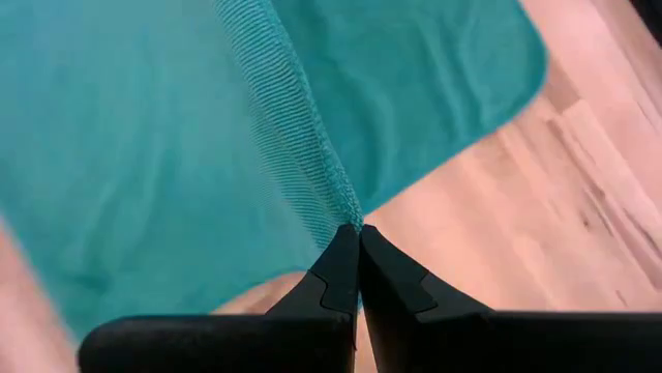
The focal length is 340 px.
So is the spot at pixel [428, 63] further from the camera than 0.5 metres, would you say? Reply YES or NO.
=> NO
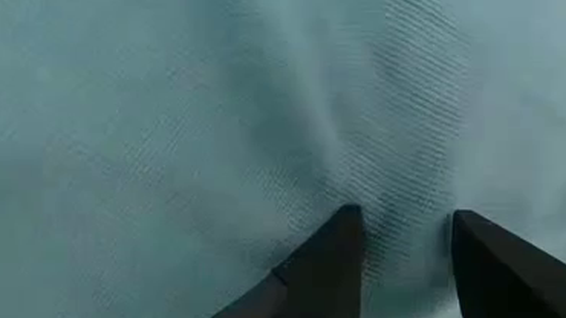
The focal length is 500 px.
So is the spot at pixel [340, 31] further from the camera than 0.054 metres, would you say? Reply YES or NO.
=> YES
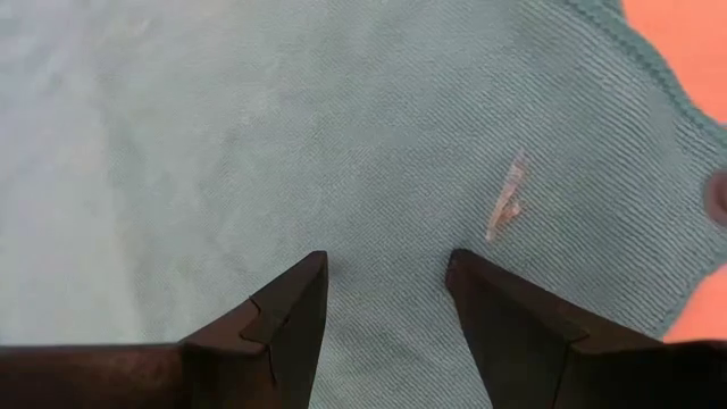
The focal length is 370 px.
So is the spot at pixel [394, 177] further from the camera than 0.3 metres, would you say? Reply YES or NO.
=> NO
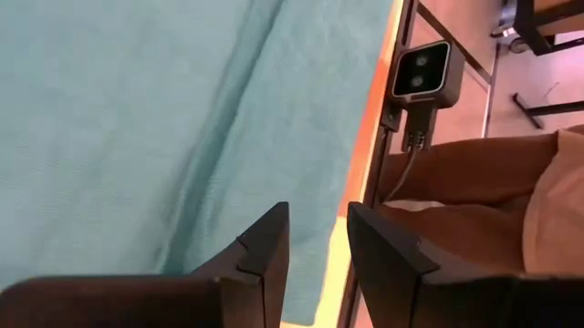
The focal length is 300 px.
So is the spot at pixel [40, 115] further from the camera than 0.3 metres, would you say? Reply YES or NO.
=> NO
